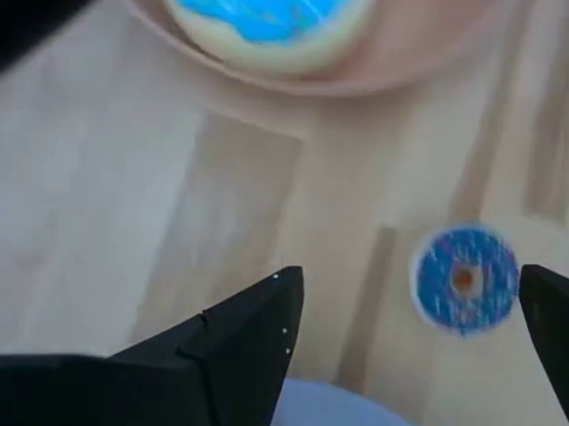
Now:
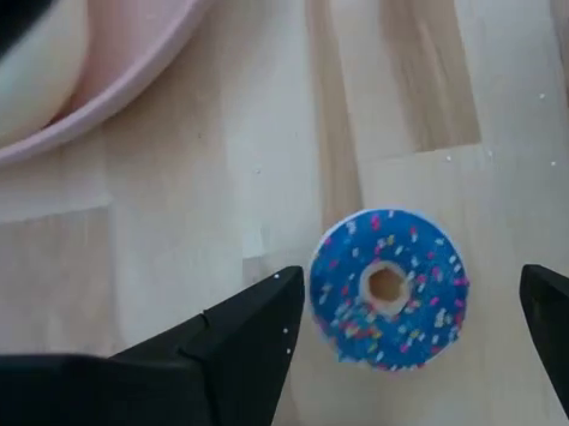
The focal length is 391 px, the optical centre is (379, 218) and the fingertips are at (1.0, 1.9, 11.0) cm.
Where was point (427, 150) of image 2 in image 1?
[529, 212]
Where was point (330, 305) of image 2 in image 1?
[427, 278]
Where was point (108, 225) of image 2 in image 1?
[298, 157]
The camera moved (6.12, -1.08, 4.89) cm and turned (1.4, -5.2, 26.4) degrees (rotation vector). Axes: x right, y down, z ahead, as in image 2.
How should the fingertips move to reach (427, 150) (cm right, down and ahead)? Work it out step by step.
In image 1: (529, 212)
Lens distortion: small
Corrected for the turn = (529, 212) rotated by (-1.4, 5.2, -26.4) degrees = (553, 144)
Parallax in x = 553 − 427 = 126 px
Pixels from centre = 553 − 379 = 174 px
Depth = (focal length × move right − pixels from centre × move ahead) ÷ parallax = (391 × 6.12 − 174 × 4.89) ÷ 126 = (2392.92 − 850.86) ÷ 126 = 1542.06 ÷ 126 = 12.2 cm
Right of the camera = (x − centre x) × depth ÷ focal length = (427 − 379) × 12.2 ÷ 391 = 1.5 cm
Down from the camera = (y − centre y) × depth ÷ focal length = (150 − 218) × 12.2 ÷ 391 = -2.1 cm
Offset = (right, down, depth) − fingertips = (1.5, -2.1, 12.2) − (1.0, 1.9, 11.0) = (0.5, -4.0, 1.2) cm
Would closing now pinch that exact spot? no
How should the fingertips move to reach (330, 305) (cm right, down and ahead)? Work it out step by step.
In image 1: (427, 278)
Lens distortion: small
Corrected for the turn = (427, 278) rotated by (-1.4, 5.2, -26.4) degrees = (487, 252)
Parallax in x = 487 − 330 = 157 px
Pixels from centre = 487 − 379 = 108 px
Depth = (focal length × move right − pixels from centre × move ahead) ÷ parallax = (391 × 6.12 − 108 × 4.89) ÷ 157 = (2392.92 − 528.12) ÷ 157 = 1864.8 ÷ 157 = 11.9 cm
Right of the camera = (x − centre x) × depth ÷ focal length = (330 − 379) × 11.9 ÷ 391 = -1.5 cm
Down from the camera = (y − centre y) × depth ÷ focal length = (305 − 218) × 11.9 ÷ 391 = 2.6 cm
Offset = (right, down, depth) − fingertips = (-1.5, 2.6, 11.9) − (1.0, 1.9, 11.0) = (-2.5, 0.7, 0.9) cm
Would closing now pinch that exact spot? maybe
